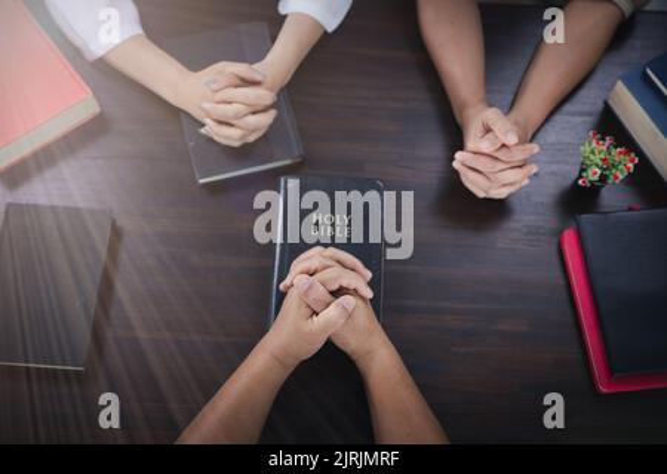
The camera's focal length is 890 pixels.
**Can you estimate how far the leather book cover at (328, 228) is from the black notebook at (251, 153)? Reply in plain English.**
The distance separating the black notebook at (251, 153) and the leather book cover at (328, 228) is roughly 0.5 feet.

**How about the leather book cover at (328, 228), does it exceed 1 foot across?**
No.

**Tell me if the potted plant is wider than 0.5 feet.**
No.

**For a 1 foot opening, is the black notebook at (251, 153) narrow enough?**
Yes.

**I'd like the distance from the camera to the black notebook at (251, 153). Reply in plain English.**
The range from the camera to the black notebook at (251, 153) is 4.2 feet.

